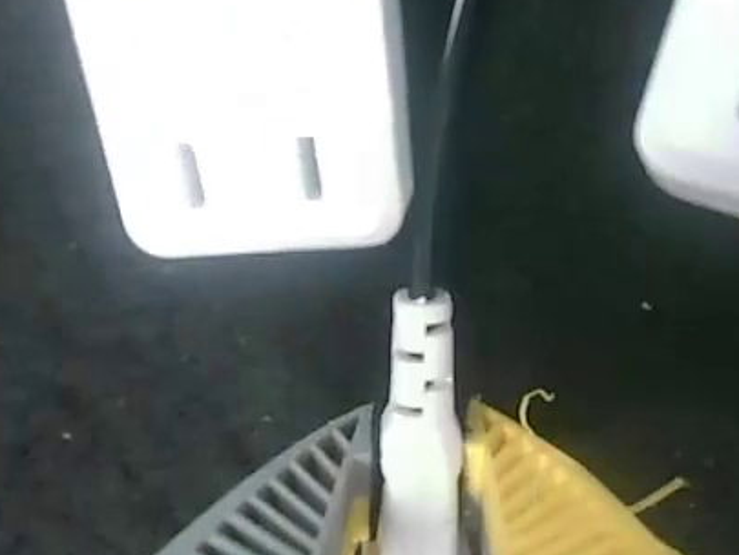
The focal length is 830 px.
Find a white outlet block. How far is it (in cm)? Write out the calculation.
Pixel: (238, 26)
Endpoints: (85, 75), (402, 54)
Span in pixels = √((402 - 85)² + (75 - 54)²) = 318 px
Physical span ≈ 3.3 cm
Distance from the camera = focal length × physical span / span in pixels = 830 × 3.3 / 318 = 8.6 cm
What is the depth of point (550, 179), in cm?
11.2
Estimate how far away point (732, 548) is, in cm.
13.3
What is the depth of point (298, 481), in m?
0.109
